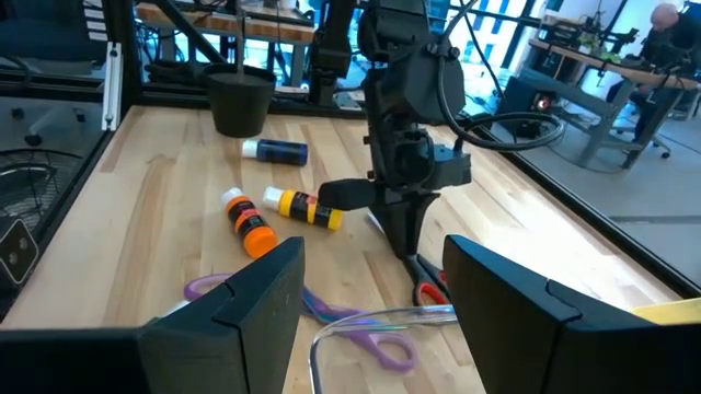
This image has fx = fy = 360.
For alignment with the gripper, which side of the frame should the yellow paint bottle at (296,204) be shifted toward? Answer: right
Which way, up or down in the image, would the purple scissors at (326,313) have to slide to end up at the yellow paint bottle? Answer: up
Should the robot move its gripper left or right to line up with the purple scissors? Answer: left
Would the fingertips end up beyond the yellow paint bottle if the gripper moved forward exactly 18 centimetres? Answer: no
